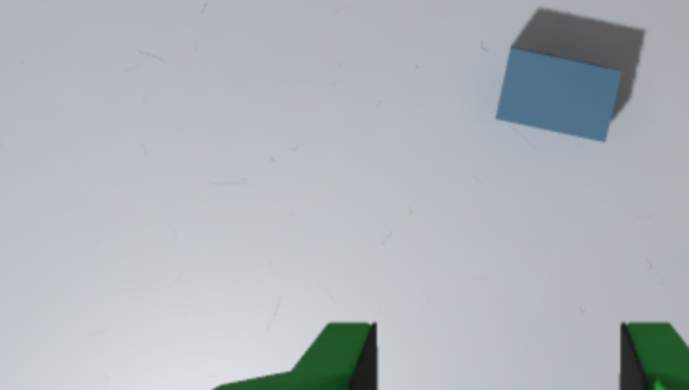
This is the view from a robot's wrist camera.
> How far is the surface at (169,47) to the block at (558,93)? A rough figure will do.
Approximately 174 mm.
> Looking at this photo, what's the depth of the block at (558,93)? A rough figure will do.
Depth: 351 mm.
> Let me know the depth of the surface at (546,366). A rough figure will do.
I'd say 399 mm.
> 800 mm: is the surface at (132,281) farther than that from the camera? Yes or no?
No
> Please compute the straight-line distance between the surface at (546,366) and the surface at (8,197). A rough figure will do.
Approximately 258 mm.
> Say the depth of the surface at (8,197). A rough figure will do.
Roughly 434 mm.
